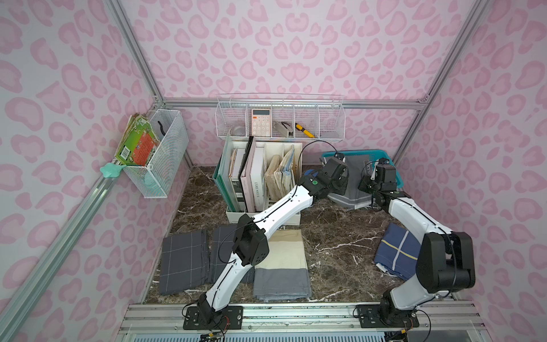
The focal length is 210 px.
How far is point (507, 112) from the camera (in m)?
0.659
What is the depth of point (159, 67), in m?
0.865
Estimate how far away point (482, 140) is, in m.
0.743
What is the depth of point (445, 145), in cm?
90.2
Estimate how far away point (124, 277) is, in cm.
76.1
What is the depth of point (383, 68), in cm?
87.8
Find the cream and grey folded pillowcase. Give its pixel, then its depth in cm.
(283, 275), 83.0 cm
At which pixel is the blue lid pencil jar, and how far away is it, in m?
(316, 174), 0.684 m
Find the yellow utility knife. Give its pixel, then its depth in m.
(306, 132), 0.997 m
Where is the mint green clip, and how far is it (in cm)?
(109, 171), 63.2 cm
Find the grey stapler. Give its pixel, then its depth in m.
(283, 126), 1.009 m
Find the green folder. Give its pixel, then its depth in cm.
(221, 177), 77.1 cm
